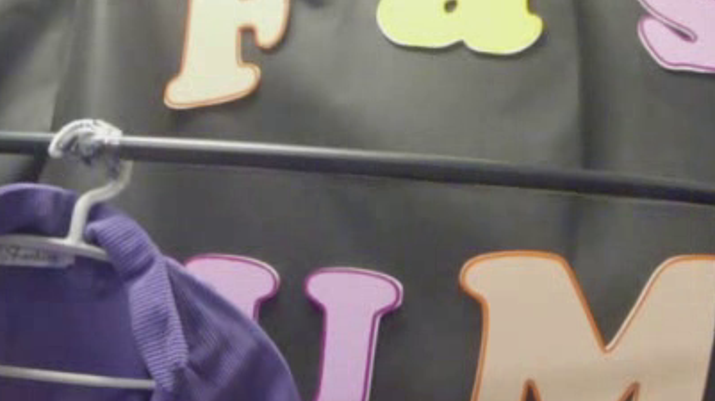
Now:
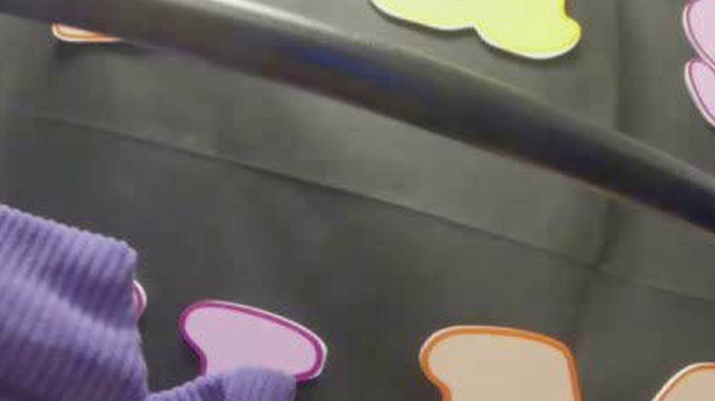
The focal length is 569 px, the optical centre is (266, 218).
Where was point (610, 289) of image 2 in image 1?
[596, 211]
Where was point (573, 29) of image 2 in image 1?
[536, 23]
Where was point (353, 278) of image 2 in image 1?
[412, 236]
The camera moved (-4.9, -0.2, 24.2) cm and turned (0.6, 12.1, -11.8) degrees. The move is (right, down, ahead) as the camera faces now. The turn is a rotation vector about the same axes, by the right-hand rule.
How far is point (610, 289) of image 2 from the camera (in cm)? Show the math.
Same point in image 1: (596, 211)
Lens distortion: too large to triangulate
Depth by eye: about 42.2 cm
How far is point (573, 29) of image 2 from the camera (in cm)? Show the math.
Same point in image 1: (536, 23)
Lens distortion: too large to triangulate
Depth by eye: about 52.6 cm
